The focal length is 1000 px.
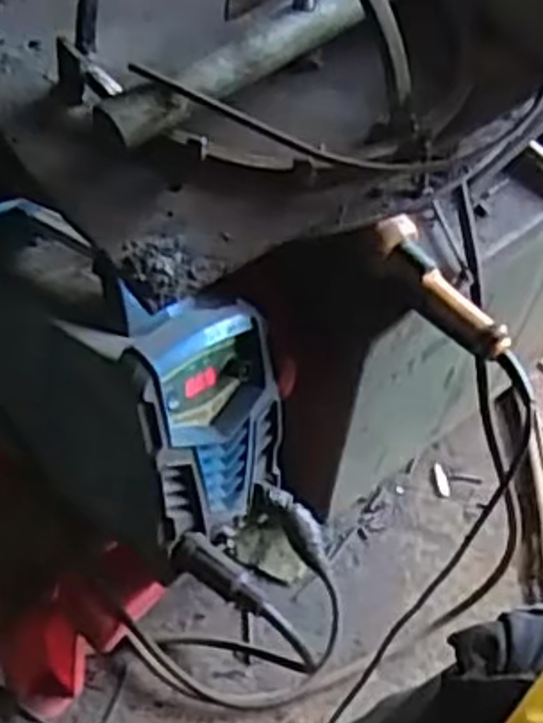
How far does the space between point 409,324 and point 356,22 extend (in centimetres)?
39.4

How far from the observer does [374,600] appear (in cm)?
129.3

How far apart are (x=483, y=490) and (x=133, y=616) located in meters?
0.616

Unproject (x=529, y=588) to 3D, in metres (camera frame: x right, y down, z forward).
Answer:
(0.334, 0.295, 1.329)

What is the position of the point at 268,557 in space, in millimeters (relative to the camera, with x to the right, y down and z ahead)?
(-4, 257, 1316)

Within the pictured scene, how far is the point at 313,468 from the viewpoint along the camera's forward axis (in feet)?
3.820

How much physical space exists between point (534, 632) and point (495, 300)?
694 mm

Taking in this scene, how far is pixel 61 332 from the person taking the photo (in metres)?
0.887

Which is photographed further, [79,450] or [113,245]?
[79,450]

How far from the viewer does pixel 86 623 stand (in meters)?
0.969

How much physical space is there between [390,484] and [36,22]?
0.883 meters

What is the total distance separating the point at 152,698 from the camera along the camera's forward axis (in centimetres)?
122.4

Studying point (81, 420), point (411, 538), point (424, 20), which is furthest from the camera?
point (411, 538)

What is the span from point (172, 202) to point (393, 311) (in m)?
0.463

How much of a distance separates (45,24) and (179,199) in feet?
0.599

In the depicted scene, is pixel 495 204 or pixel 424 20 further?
pixel 495 204

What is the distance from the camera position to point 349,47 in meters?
0.618

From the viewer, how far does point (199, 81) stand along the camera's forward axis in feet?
1.859

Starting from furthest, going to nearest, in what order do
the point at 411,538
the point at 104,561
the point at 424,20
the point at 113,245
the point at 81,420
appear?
1. the point at 411,538
2. the point at 104,561
3. the point at 81,420
4. the point at 424,20
5. the point at 113,245

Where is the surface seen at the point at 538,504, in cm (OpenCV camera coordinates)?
(35.4, 19.0, 136.1)

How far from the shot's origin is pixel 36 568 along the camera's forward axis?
1.079m

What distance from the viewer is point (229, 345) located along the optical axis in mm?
916

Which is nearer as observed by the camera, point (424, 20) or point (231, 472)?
point (424, 20)
